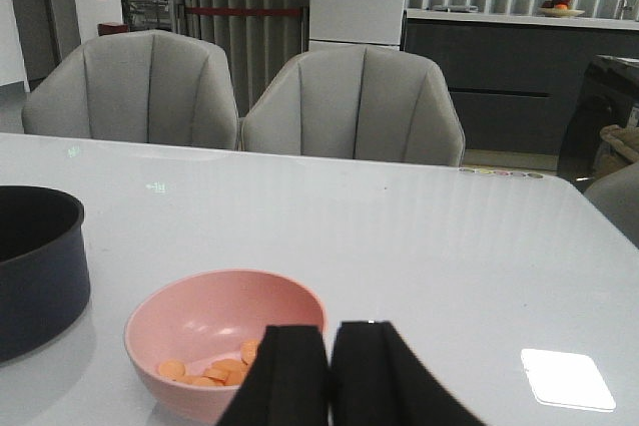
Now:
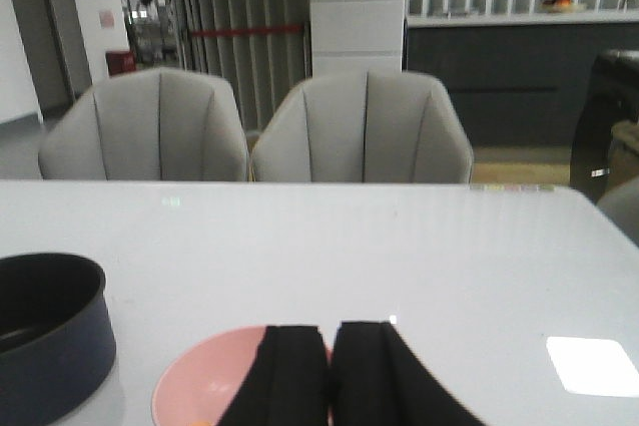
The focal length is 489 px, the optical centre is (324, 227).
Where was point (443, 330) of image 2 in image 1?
[427, 293]
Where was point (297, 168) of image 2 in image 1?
[288, 142]
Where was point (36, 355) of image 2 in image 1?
[5, 278]
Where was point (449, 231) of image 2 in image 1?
[438, 205]
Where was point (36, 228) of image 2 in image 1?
[14, 175]
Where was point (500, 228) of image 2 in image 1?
[488, 206]
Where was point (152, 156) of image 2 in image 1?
[140, 119]
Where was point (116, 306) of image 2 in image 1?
[93, 251]
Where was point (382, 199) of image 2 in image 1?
[372, 173]
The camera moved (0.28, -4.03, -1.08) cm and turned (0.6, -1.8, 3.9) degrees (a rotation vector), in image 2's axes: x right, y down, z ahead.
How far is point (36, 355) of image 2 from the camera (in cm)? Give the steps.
Match in image 1: (5, 278)
Lens distortion: small
Corrected for the turn = (5, 278) rotated by (-0.6, 1.8, -3.9) degrees = (30, 303)
Disparity in y = 303 - 355 = -52 px
Pixels from centre = 303 - 227 = 76 px
Depth = (focal length × move down - pixels from centre × move ahead) / disparity = (489 × (-4.03) - 76 × (-1.08)) / (-52) = (-1970.67 - (-82.08)) / (-52) = -1888.59 / (-52) = 36.3 cm
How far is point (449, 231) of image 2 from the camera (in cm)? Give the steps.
Match in image 1: (438, 205)
Lens distortion: small
Corrected for the turn = (438, 205) rotated by (-0.6, 1.8, -3.9) degrees = (453, 202)
Disparity in y = 202 - 231 = -29 px
Pixels from centre = 202 - 227 = -25 px
Depth = (focal length × move down - pixels from centre × move ahead) / disparity = (489 × (-4.03) - (-25) × (-1.08)) / (-29) = (-1970.67 - 27) / (-29) = -1997.67 / (-29) = 68.9 cm
